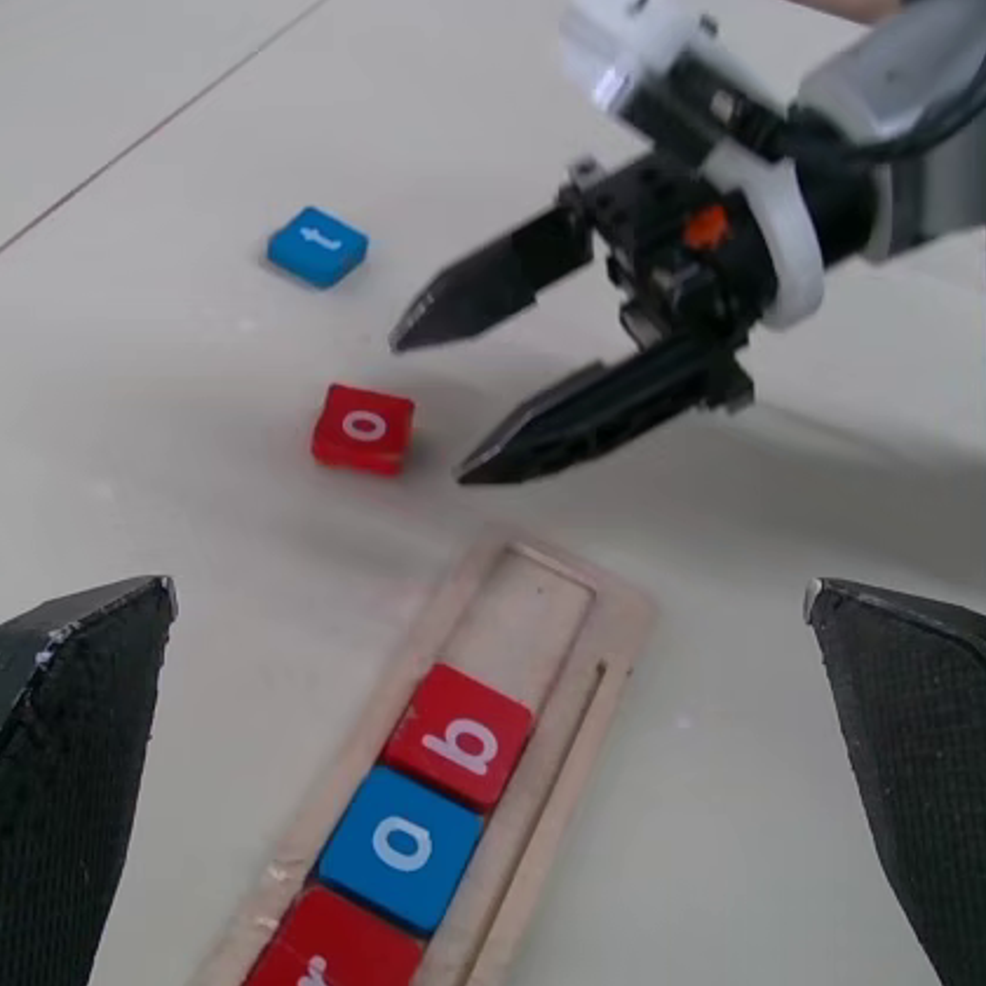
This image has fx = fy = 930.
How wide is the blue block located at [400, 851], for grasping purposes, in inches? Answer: about 1.2 in
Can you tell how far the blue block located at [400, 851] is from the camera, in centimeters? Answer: about 22.2 cm
